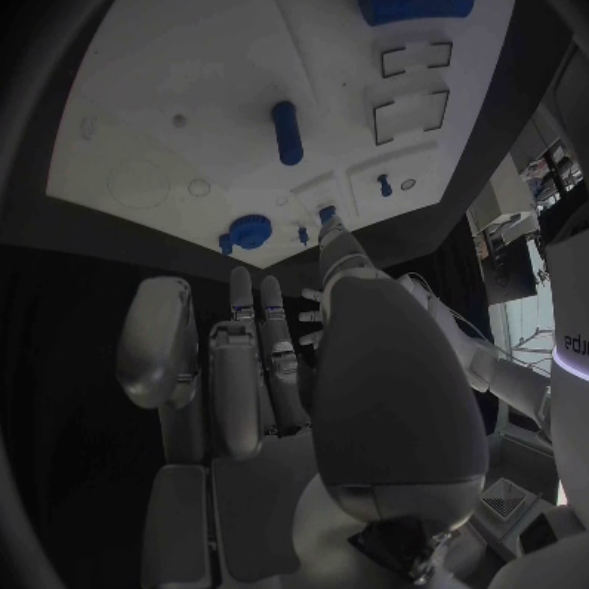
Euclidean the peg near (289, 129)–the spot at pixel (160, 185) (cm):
13.2
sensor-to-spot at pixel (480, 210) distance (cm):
104.0
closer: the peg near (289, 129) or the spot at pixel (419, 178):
peg near (289, 129)
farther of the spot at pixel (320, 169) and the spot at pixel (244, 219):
spot at pixel (244, 219)
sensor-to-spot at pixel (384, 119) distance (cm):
12.9
